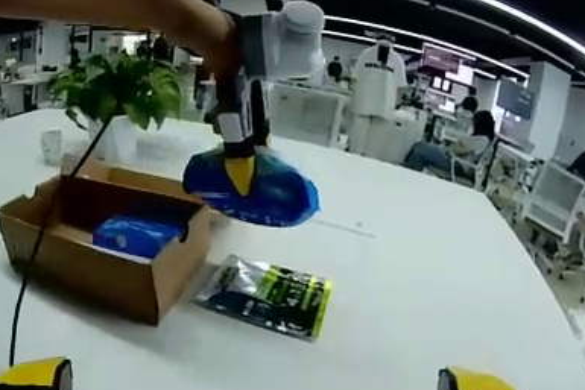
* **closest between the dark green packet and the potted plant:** the dark green packet
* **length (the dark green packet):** 16.0 cm
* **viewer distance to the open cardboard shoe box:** 33.6 cm
